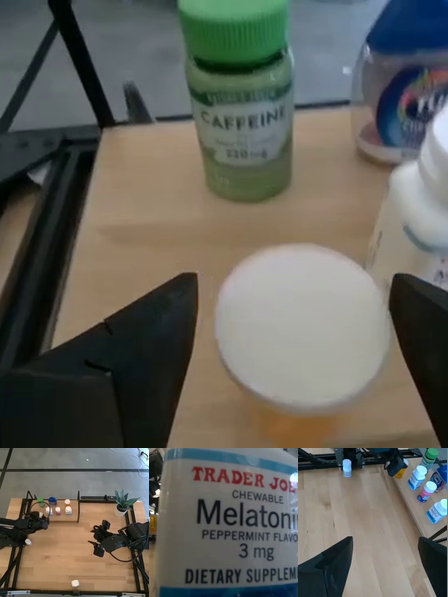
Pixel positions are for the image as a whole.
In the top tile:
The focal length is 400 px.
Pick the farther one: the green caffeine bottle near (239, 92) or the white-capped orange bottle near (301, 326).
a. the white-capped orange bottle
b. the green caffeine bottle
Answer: b
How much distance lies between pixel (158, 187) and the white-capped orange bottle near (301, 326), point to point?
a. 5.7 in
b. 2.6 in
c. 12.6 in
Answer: a
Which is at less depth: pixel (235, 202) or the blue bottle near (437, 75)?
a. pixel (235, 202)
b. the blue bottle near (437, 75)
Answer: b
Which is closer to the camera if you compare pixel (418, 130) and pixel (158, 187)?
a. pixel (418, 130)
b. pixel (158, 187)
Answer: a
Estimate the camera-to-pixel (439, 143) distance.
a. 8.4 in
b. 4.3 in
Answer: b
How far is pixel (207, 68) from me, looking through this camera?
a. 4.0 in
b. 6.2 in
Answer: b
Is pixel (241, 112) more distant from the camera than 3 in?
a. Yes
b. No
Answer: a
